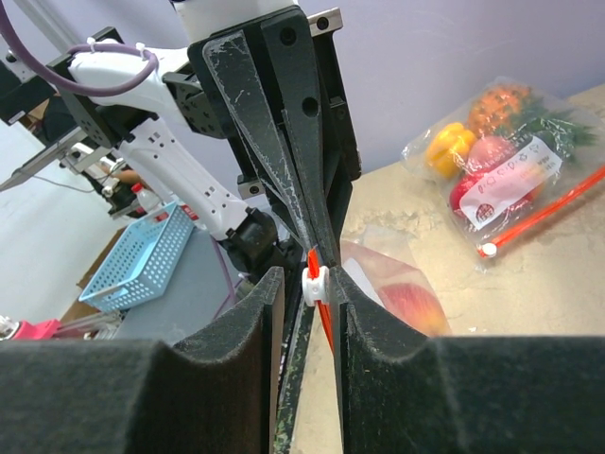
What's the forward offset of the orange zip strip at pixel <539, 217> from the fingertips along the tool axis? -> Roughly 22.1 cm
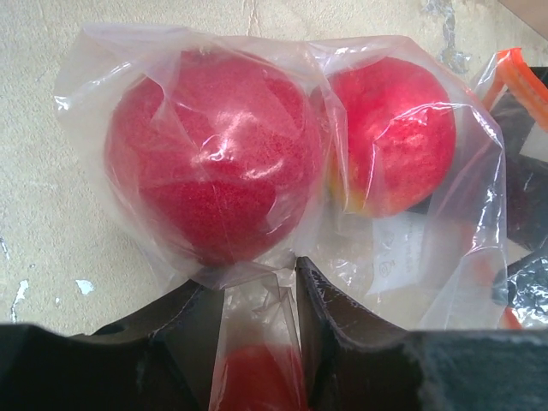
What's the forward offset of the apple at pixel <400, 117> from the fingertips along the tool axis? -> Roughly 4.0 cm
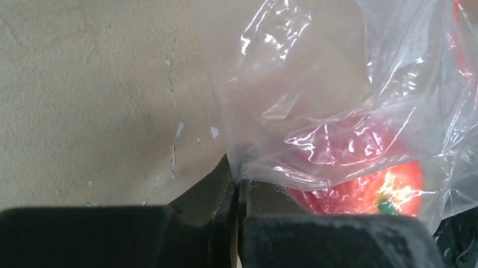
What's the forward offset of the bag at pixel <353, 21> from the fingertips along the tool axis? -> Roughly 10.8 cm
